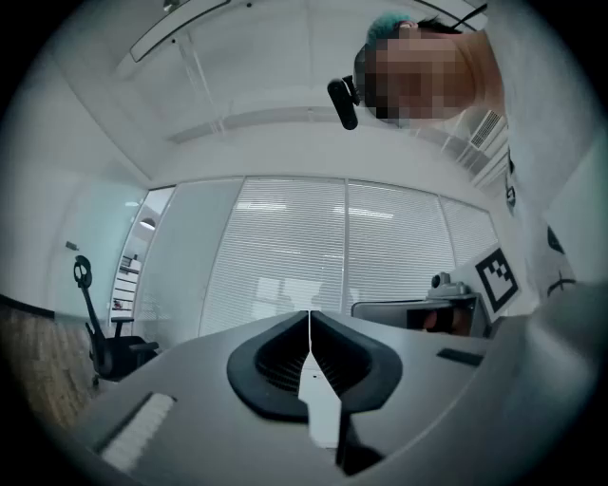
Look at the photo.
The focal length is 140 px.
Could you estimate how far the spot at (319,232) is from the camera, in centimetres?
The camera is 118.6 centimetres from the spot at (319,232).

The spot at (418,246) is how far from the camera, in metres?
It's 1.085 metres away.

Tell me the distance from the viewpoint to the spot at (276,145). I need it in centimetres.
Looks like 159.4 centimetres.

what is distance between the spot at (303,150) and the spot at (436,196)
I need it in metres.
It's about 1.643 metres.

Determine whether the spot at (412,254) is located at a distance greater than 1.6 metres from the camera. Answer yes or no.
No

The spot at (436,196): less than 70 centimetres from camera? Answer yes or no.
No

